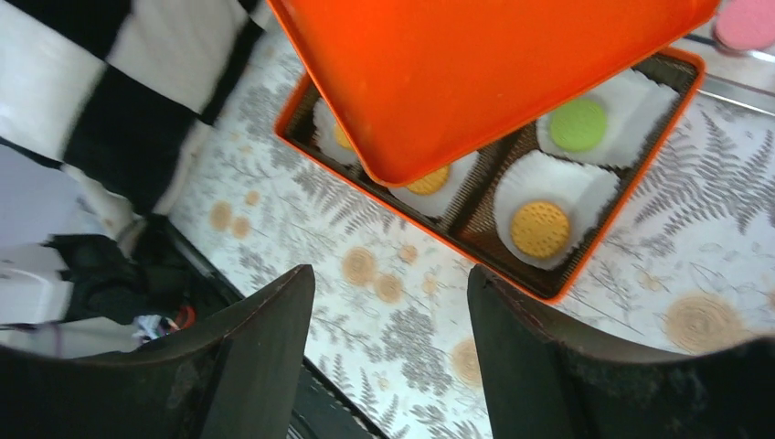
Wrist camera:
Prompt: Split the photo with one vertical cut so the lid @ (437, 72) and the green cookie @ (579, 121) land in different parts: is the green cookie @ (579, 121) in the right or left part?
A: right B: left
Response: A

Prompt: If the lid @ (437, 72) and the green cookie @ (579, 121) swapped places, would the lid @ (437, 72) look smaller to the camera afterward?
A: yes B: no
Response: A

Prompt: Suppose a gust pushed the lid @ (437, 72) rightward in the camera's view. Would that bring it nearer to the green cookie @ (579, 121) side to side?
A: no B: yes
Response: B

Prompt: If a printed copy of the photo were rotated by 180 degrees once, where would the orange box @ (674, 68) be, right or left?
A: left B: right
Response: A

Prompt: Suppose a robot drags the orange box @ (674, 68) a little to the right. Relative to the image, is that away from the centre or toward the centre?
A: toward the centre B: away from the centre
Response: B

